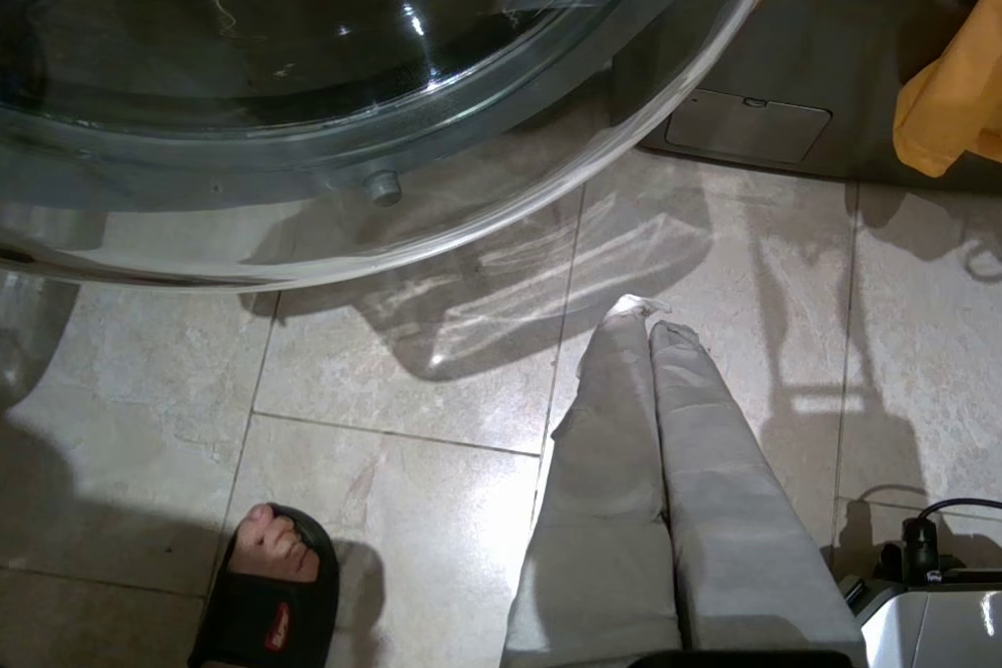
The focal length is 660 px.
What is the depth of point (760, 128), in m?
0.714
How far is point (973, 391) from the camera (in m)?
0.760
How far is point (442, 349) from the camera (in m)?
0.764
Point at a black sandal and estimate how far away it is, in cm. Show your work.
Location: (268, 623)
Edges: (215, 583), (335, 616)
Apparent span = √((335 - 215)² + (616 - 583)²) = 124 px
Physical span ≈ 12.4 cm
Depth = focal length × physical span / apparent span = 660 × 12.4 / 124 = 66.0 cm
